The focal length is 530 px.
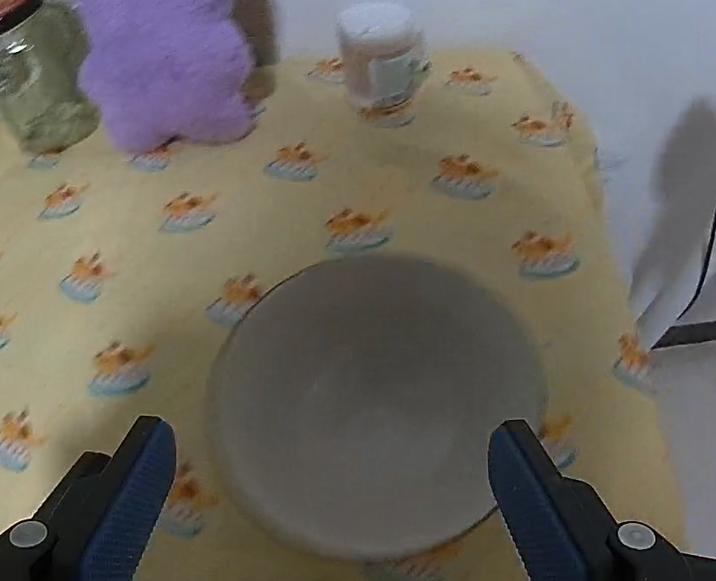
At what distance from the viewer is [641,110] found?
0.501 metres

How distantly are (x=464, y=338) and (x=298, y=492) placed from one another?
0.303ft

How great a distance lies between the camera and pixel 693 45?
428 millimetres

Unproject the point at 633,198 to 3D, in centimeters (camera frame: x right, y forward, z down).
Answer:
(35.6, 61.7, -11.7)

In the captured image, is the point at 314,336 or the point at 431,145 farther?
the point at 431,145

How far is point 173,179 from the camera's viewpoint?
365mm

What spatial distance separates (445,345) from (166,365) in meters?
0.156

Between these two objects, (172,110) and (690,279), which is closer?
(172,110)

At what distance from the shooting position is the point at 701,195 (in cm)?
61.3

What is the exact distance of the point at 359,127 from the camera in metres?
0.381

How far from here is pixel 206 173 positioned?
36.5 cm

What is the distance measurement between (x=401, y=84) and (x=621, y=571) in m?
0.365

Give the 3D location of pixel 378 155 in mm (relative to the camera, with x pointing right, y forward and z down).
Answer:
(15, 363, -94)

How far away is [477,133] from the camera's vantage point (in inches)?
14.55

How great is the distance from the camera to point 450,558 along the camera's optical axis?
0.220 m

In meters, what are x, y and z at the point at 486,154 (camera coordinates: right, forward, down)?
(0.090, 0.357, -0.094)

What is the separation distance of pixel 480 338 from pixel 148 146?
0.969 feet

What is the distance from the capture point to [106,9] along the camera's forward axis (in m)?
0.300

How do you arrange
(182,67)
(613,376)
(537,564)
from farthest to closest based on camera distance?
(182,67)
(613,376)
(537,564)

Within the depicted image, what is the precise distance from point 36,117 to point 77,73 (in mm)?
50

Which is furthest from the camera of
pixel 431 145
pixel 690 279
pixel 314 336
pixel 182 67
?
pixel 690 279

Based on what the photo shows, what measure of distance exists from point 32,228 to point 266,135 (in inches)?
7.68

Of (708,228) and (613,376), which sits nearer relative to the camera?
(613,376)
